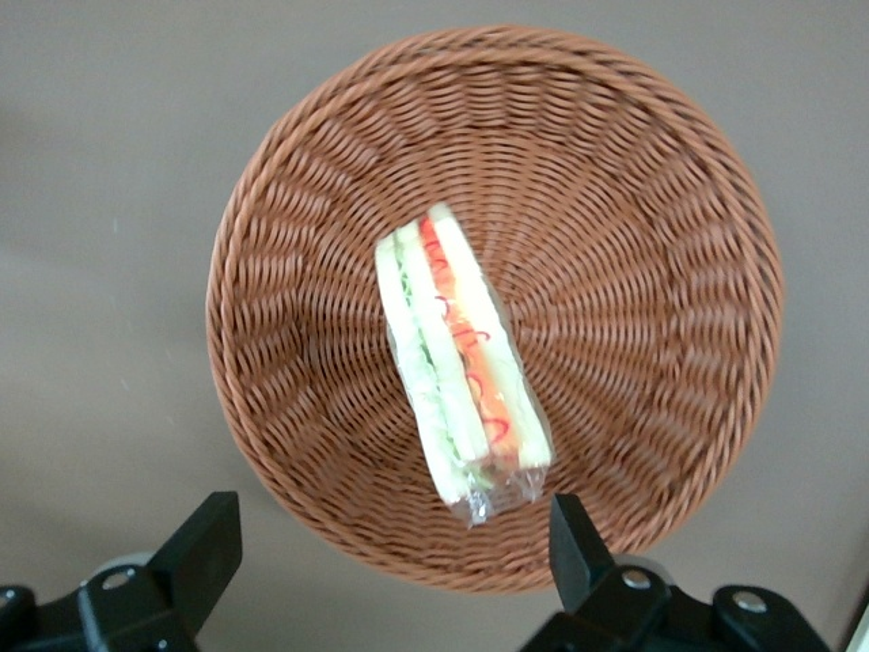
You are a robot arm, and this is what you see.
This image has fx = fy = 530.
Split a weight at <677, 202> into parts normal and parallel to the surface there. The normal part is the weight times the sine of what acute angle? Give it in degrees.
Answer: 29°
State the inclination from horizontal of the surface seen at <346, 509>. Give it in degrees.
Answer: 59°
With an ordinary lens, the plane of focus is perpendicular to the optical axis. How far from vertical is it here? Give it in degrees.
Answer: 82°
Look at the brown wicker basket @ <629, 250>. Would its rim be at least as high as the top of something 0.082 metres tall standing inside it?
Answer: no
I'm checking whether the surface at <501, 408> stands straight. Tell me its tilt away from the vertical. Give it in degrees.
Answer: 44°
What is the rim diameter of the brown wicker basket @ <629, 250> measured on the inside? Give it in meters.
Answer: 0.274 metres
